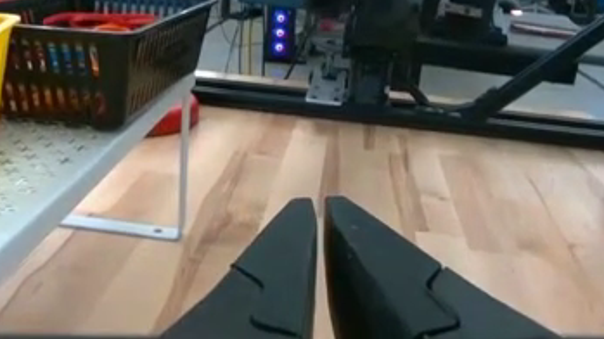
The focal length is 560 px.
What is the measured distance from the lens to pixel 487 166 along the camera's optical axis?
663 mm

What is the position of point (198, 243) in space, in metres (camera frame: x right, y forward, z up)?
(-0.084, 0.453, -0.058)

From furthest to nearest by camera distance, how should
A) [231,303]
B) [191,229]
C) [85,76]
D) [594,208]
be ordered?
1. [594,208]
2. [191,229]
3. [85,76]
4. [231,303]

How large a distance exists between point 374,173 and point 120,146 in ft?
1.245

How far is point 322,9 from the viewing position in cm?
57.9

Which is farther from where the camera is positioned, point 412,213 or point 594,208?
point 594,208

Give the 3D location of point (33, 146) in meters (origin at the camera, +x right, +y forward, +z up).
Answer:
(-0.126, 0.256, 0.011)

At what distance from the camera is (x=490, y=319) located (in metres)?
0.065

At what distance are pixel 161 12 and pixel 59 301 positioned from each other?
0.207 meters

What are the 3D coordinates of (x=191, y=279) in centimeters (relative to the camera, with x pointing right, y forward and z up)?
(-8.0, 40.8, -7.8)

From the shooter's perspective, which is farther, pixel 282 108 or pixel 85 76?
pixel 282 108

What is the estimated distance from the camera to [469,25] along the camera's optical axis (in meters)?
0.585

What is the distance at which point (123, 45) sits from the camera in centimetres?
25.2

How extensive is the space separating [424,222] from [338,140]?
0.674 ft

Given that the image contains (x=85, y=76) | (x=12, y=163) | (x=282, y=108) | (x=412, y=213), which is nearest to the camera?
(x=12, y=163)

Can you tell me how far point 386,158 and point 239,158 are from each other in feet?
0.560

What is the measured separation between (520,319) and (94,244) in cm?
41.7

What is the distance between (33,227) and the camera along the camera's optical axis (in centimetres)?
20.2

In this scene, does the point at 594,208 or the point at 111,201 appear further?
the point at 594,208

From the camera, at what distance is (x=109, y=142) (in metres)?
0.269

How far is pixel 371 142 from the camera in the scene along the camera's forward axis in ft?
2.300

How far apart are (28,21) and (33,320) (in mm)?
191

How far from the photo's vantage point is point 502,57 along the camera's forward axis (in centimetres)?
104.4
